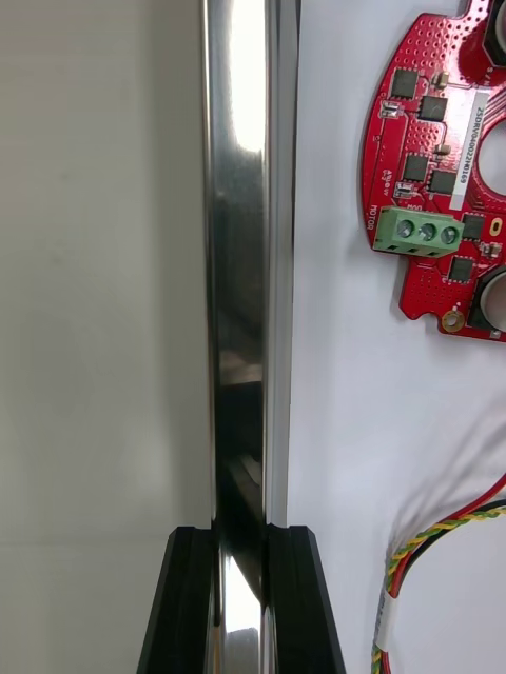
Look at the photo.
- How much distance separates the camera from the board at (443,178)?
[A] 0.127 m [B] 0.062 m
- A
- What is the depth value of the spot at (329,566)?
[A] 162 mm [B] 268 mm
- A
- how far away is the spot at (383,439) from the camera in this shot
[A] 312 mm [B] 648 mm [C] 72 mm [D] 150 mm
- D
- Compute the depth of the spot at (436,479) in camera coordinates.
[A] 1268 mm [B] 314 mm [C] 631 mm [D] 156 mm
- D
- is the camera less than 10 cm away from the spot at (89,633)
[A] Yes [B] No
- B
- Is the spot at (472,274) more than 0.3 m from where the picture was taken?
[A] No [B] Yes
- A
